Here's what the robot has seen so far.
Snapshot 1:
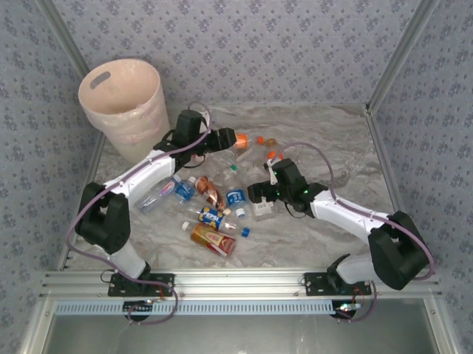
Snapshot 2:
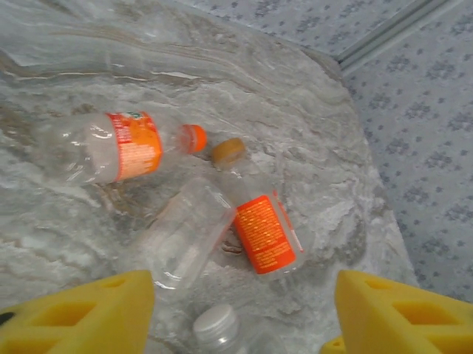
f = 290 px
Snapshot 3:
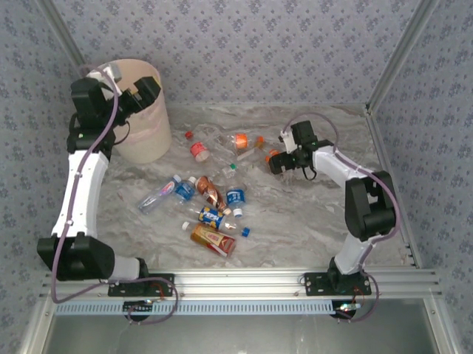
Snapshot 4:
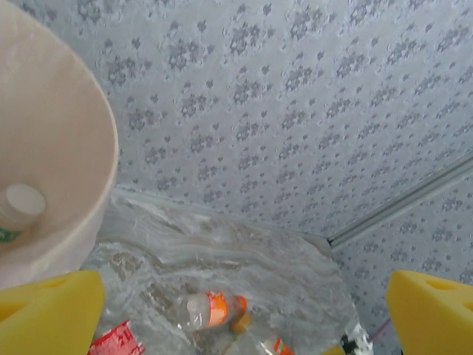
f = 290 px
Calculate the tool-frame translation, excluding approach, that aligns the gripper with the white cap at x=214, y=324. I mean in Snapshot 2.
Left: 26 millimetres / down: 156 millimetres
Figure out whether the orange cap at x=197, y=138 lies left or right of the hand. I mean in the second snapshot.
Left
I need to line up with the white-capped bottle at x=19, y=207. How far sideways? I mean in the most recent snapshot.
Left: 212 millimetres
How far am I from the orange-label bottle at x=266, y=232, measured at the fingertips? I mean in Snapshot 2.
212 millimetres
